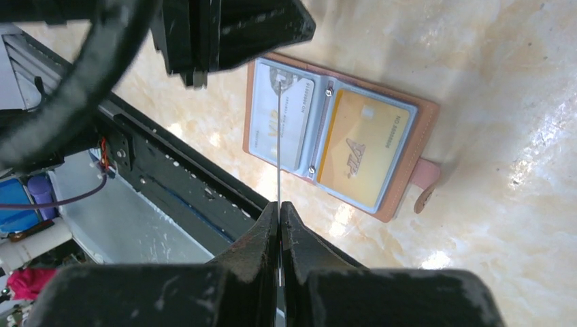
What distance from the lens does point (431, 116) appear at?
0.643 feet

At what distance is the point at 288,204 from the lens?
134 millimetres

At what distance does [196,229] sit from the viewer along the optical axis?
0.428 meters

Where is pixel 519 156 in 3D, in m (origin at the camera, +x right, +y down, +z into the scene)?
(0.141, -0.006, 0.178)

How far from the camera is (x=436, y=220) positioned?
8.84 inches

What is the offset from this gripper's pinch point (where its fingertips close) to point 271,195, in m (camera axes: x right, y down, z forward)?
(-0.014, 0.012, 0.171)

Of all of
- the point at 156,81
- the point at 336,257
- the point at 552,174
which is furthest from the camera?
the point at 156,81

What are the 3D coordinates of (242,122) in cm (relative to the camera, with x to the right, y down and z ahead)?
(-4.7, -4.4, 30.2)

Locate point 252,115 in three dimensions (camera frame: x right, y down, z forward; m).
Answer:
(-0.034, -0.047, 0.274)

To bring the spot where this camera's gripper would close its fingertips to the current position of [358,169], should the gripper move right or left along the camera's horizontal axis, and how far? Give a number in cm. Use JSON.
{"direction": "right", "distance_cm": 6.0}

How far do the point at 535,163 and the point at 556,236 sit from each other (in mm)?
51

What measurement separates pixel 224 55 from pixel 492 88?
0.156 metres

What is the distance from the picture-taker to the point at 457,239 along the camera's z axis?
0.725ft

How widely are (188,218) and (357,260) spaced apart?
10.12 inches

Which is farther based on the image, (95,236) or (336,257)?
(95,236)

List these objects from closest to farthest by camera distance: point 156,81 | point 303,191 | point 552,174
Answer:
point 552,174 < point 303,191 < point 156,81

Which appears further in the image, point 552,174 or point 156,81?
point 156,81

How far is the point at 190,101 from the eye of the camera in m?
0.334

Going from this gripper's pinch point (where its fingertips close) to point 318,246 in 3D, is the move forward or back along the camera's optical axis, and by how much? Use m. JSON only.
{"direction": "back", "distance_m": 0.060}

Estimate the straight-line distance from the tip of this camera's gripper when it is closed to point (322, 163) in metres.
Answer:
0.109

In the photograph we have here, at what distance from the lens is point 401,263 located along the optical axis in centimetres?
25.9

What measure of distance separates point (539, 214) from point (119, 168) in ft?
1.790

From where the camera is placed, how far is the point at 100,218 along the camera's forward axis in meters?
0.665

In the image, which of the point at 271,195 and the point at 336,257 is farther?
the point at 271,195

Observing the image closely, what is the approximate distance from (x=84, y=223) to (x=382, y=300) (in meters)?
0.908

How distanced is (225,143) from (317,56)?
0.149 meters

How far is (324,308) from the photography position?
0.031 metres
